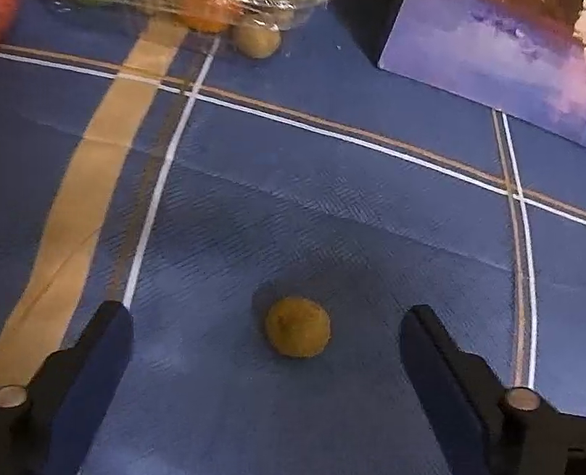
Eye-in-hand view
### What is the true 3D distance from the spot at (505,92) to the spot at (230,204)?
From the spot at (505,92) to the spot at (230,204) it is 8 inches.

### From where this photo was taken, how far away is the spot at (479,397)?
The distance from the camera to the spot at (479,397) is 3 inches.

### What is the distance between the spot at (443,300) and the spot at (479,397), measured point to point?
Straight-line distance, the spot at (443,300) to the spot at (479,397): 5 inches.

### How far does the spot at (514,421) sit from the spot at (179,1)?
The 3D distance between the spot at (179,1) and the spot at (514,421) comes to 10 inches.

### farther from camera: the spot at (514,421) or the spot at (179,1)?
When the spot at (514,421) and the spot at (179,1) are compared by camera distance, the farther is the spot at (179,1).

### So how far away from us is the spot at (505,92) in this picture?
The estimated depth of the spot at (505,92) from the camera is 11 inches.

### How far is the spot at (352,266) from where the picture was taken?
From where the picture was taken, the spot at (352,266) is about 8 inches away.

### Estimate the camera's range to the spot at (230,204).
Seen from the camera, the spot at (230,204) lies at a depth of 8 inches.

